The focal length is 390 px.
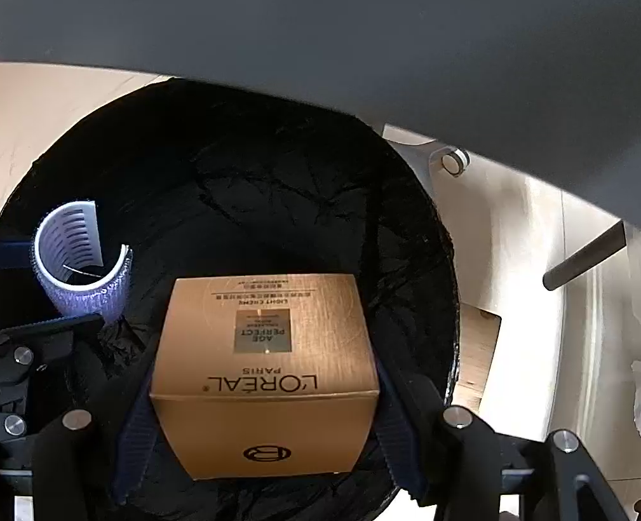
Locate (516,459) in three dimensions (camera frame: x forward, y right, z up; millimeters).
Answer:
(70, 44, -43)

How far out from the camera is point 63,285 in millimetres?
109

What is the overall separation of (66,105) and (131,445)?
1.10 meters

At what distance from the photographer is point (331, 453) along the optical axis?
108 mm

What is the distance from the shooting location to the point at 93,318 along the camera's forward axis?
0.12m

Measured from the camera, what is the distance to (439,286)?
15.0 centimetres

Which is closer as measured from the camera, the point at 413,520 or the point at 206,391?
the point at 206,391

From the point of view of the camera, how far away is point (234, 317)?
0.10 meters

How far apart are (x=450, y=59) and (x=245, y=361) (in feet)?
0.27

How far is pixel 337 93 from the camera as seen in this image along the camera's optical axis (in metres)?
0.05

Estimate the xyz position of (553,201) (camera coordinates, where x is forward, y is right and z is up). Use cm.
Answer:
(91.6, 63.7, 15.1)

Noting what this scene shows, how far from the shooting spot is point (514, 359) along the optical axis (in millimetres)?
802

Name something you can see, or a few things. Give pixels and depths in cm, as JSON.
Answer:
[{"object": "tan carton", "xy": [265, 362], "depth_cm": 9.6}]

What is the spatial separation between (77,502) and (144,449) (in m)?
0.03

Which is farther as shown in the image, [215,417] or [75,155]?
[75,155]

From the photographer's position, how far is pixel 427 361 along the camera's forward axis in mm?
144

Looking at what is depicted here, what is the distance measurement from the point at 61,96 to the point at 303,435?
45.30 inches
